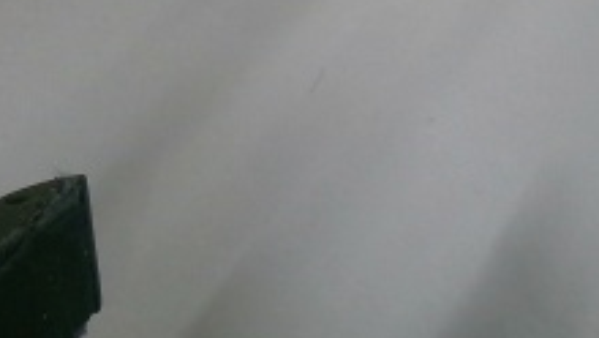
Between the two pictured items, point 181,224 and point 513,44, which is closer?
point 181,224

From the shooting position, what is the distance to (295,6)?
165mm

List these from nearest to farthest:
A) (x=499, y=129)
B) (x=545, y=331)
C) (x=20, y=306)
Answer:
(x=20, y=306)
(x=545, y=331)
(x=499, y=129)

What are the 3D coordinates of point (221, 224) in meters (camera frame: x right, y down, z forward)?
(-0.017, 0.013, 0.135)

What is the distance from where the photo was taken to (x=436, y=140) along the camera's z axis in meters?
0.146

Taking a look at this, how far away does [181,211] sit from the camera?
13.6cm

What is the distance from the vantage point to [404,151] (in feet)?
0.474

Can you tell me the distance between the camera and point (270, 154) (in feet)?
0.472

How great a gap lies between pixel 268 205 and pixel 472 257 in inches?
1.89

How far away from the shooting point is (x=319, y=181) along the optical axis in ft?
0.462

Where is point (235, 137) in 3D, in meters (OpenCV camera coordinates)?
(-0.015, -0.008, 0.145)

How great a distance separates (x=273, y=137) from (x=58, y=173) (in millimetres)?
51

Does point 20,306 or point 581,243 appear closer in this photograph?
point 20,306

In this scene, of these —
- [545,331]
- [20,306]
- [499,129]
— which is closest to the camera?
[20,306]

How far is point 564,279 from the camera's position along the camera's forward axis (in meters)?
0.130

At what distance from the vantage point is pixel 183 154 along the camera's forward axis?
0.469 ft

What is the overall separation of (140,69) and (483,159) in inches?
3.53

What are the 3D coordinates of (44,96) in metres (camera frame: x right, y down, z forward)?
(-0.063, -0.018, 0.149)

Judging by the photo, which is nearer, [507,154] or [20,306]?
[20,306]

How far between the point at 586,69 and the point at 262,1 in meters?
0.091

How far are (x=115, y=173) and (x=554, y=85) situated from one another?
114 mm

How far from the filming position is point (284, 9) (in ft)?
0.538

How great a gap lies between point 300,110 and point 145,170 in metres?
0.040
